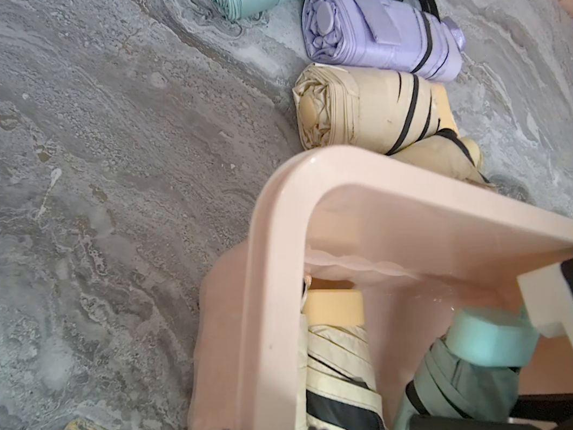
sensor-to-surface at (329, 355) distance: 9 in.
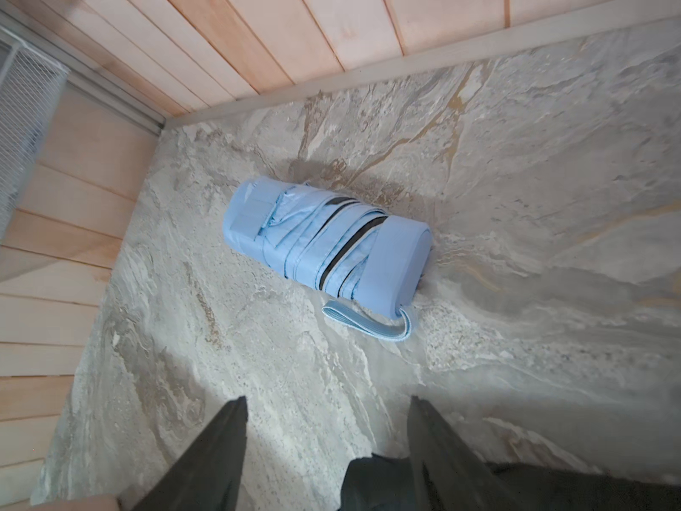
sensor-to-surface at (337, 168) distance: 9 in.
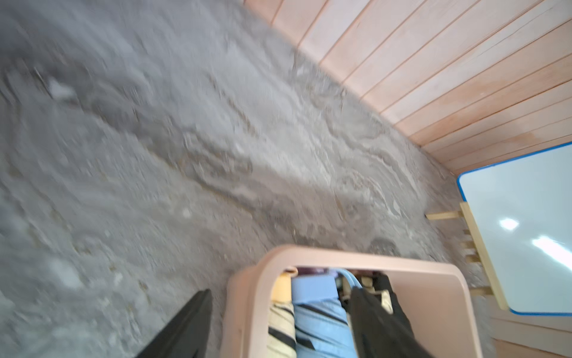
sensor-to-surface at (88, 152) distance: 8 in.
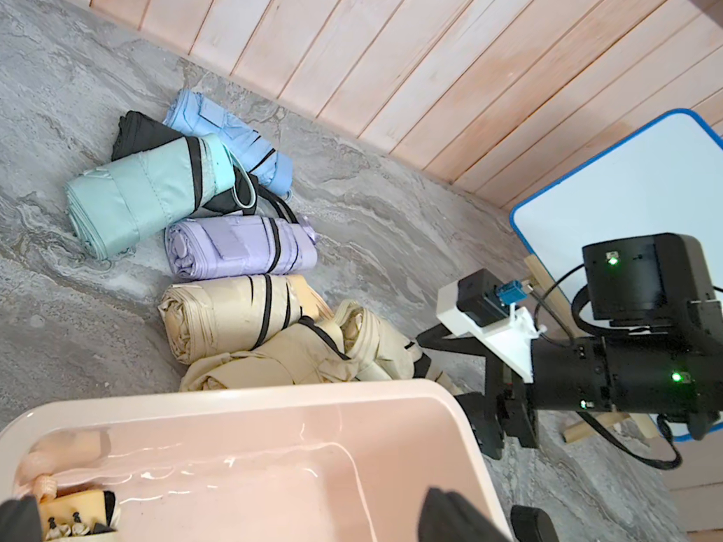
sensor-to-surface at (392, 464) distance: 15 in.
